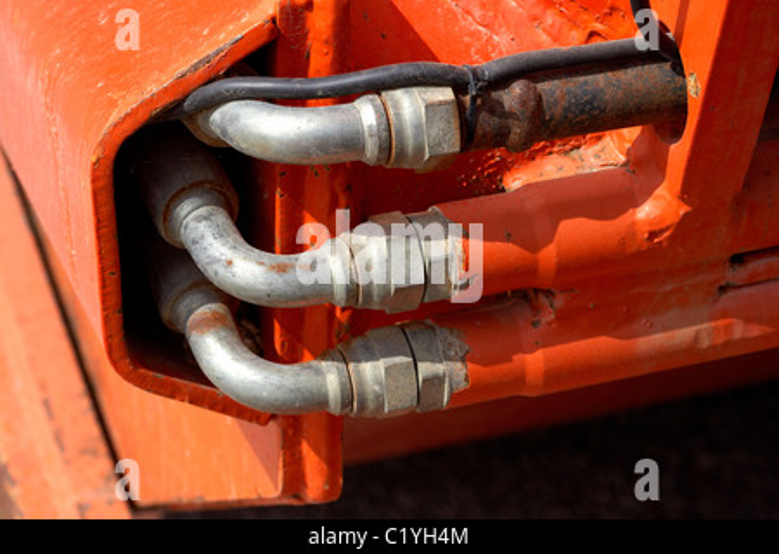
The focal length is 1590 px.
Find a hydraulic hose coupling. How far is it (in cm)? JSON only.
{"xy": [302, 277], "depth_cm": 66.1}
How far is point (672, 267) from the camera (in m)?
0.723
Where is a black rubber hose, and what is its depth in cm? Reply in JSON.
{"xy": [405, 77], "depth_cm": 64.3}
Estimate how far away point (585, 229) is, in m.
0.695
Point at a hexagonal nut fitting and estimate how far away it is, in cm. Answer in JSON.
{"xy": [386, 264], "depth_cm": 66.9}
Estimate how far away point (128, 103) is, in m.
0.649
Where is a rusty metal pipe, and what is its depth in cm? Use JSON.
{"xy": [573, 104], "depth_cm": 66.7}
